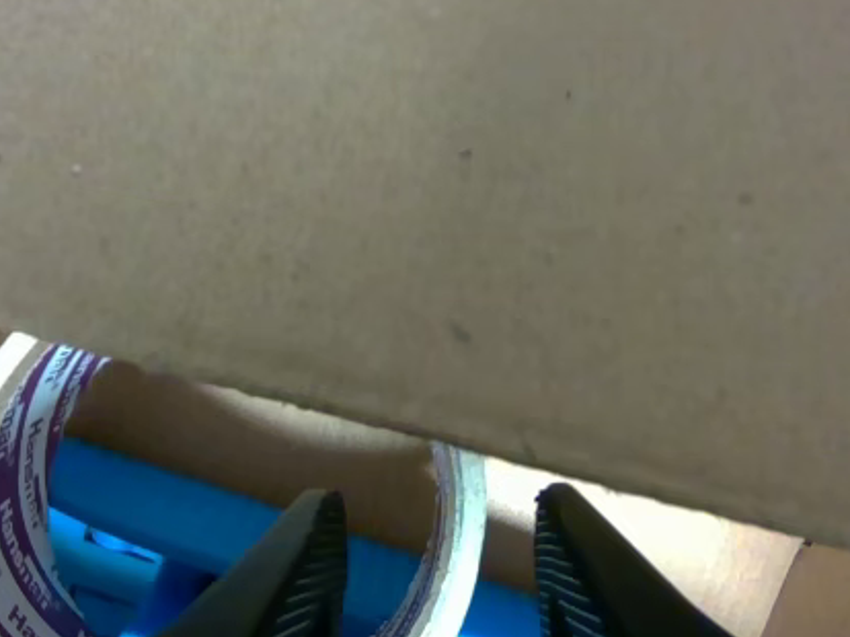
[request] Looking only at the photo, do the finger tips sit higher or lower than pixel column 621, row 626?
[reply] higher
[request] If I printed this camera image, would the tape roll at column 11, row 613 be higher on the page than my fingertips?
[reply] no
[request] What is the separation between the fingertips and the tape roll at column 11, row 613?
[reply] 66 mm
